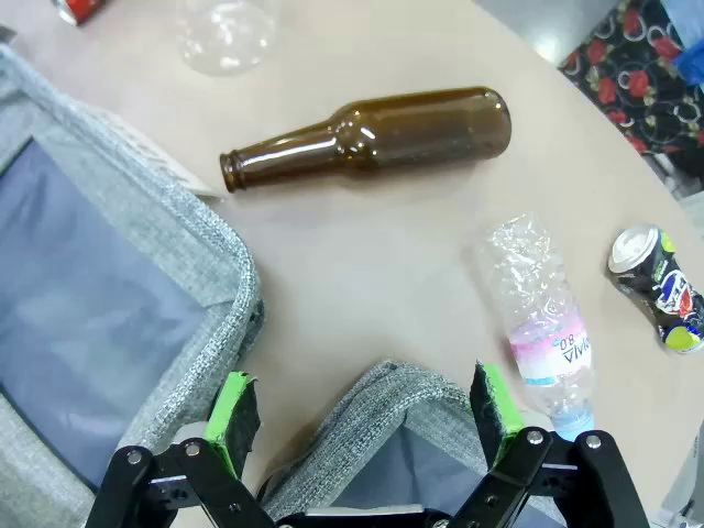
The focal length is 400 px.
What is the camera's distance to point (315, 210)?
26.8cm

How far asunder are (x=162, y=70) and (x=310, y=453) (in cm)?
29.6

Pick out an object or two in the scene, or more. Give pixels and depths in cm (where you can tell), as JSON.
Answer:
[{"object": "brown bottle", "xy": [374, 139], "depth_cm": 22.8}, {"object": "crushed clear plastic bottle", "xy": [539, 319]}, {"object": "dark blue-black can", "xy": [660, 287], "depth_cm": 26.0}]

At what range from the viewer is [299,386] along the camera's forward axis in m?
0.252

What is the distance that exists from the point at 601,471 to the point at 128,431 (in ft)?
0.859

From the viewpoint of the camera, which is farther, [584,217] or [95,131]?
[584,217]

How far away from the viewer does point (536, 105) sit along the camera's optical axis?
0.310 meters

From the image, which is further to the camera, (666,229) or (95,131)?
(666,229)

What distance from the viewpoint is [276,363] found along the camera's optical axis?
9.90 inches

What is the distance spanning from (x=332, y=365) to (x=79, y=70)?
1.052 ft

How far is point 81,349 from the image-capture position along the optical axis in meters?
0.226

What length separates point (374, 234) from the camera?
0.272 metres

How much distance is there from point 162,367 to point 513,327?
23.2cm

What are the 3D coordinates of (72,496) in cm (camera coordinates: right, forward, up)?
(-19.2, 19.3, -15.3)

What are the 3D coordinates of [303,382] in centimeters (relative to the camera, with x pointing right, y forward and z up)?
(-3.2, 25.2, -7.1)

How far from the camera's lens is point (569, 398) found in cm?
23.5

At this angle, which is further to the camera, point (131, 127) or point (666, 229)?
point (666, 229)

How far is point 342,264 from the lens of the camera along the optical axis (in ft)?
0.872
